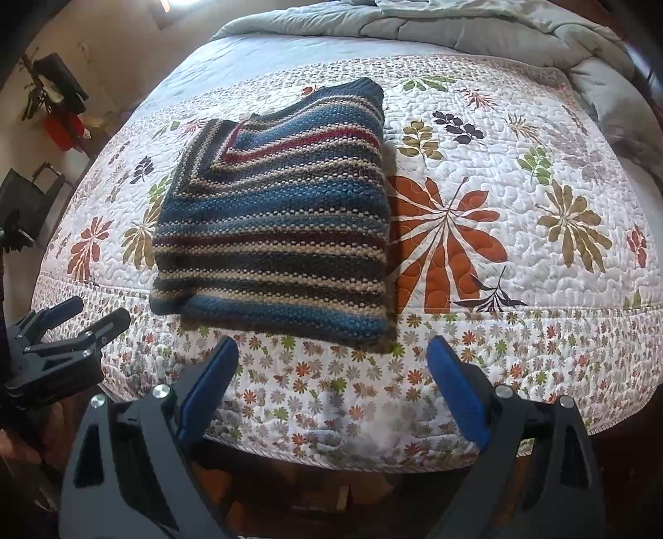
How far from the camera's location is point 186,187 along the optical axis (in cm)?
22.1

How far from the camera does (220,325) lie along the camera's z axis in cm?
24.8

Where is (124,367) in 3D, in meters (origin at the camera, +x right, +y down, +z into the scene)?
(-0.274, 0.125, 0.234)

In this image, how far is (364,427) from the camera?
7.41 inches

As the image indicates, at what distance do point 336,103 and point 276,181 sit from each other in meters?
0.10

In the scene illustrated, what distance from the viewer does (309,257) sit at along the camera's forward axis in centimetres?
19.2

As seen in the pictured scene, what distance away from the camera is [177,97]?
0.61 meters

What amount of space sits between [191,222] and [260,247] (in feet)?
0.27

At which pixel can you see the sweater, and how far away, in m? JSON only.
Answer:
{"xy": [273, 224], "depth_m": 0.198}

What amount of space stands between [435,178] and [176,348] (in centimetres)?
35.5

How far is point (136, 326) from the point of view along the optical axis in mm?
259

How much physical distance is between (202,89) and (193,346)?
2.653ft

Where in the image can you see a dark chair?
(29, 199)

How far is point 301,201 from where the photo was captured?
193mm

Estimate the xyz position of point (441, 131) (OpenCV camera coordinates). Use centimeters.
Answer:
(15.5, -20.3, 30.2)

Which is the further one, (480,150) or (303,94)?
(303,94)

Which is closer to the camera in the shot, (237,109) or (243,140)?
(243,140)

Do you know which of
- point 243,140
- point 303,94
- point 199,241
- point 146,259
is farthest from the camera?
point 303,94

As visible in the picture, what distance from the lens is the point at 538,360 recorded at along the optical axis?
0.576ft
